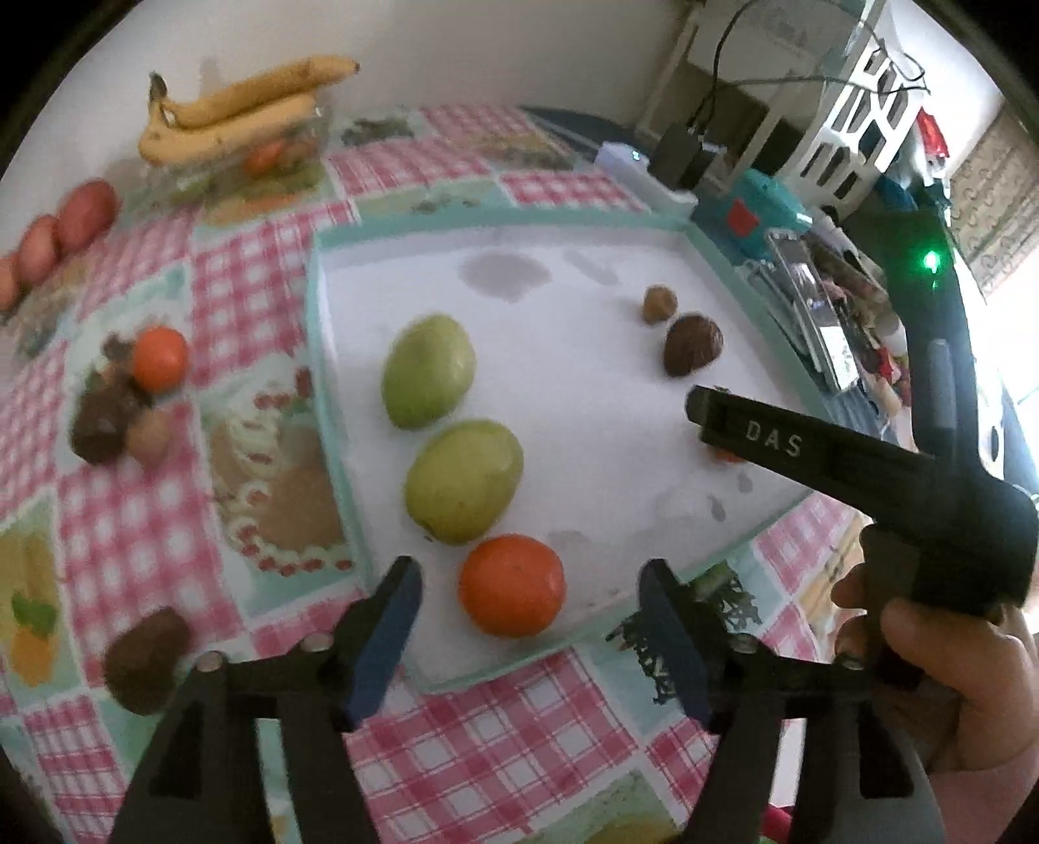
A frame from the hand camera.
(1) In the frame, is the dark brown fruit @ (694, 341) to the right or to the left of the orange @ (510, 582)?
A: left B: right
Solution: B
(2) In the robot's view, is the orange @ (510, 582) wider than 2 centimeters?
A: No B: Yes
Solution: B
(3) Relative to the photo, should the dark brown fruit @ (694, 341) be pushed down or up so it arrives at the orange @ (510, 582)?
A: down B: up
Solution: A
(4) Vertically in the frame, which direction is the orange @ (510, 582) from the small brown fruit @ (662, 303): down or up?
A: up B: down
Solution: B
(5) Along the camera's depth axis, is the small brown fruit @ (662, 303) farther or closer than the orange @ (510, 582)?
A: farther B: closer
Solution: A
